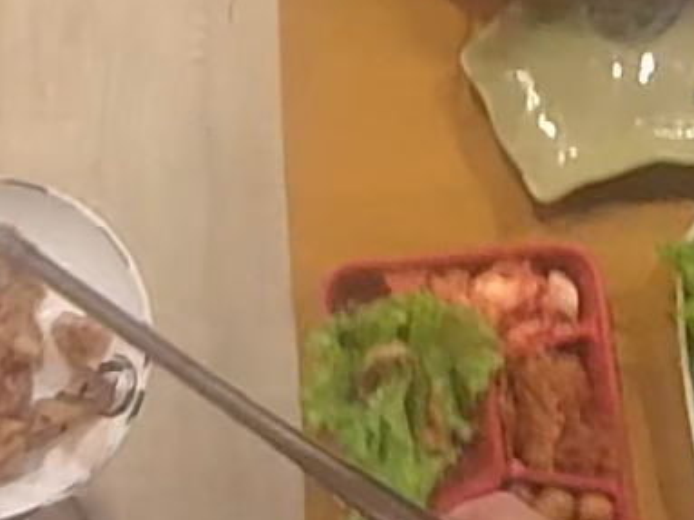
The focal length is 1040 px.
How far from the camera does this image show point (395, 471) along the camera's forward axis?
68.5cm

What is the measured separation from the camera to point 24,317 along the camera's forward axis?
0.427m

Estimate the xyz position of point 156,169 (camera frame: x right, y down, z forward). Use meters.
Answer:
(-0.279, -0.133, 1.507)

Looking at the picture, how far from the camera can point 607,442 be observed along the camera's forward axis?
0.699 metres

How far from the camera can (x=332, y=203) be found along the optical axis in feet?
2.454

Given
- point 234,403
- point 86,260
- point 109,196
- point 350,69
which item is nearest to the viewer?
point 234,403

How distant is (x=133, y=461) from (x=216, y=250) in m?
0.327

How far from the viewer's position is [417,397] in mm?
684

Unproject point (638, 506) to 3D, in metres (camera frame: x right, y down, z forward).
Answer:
(0.193, 0.165, 0.716)

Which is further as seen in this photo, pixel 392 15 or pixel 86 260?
pixel 392 15

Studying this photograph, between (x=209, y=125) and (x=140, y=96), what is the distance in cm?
11.1

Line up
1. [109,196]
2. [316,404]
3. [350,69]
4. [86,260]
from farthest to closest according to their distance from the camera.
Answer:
[109,196] > [350,69] > [316,404] > [86,260]

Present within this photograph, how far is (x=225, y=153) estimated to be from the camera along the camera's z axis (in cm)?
151.7

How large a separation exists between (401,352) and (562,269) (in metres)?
0.125

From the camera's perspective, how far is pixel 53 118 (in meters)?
1.503

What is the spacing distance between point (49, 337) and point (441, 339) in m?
0.278

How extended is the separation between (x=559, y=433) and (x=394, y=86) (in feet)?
0.878

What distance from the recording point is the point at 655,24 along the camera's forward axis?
75.5cm

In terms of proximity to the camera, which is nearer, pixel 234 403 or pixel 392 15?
pixel 234 403

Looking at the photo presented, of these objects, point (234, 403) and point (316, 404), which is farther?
point (316, 404)

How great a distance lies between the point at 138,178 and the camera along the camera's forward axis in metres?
1.503

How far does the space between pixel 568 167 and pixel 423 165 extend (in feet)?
0.328

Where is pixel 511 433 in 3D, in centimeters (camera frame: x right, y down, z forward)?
(10.8, 11.6, 70.5)
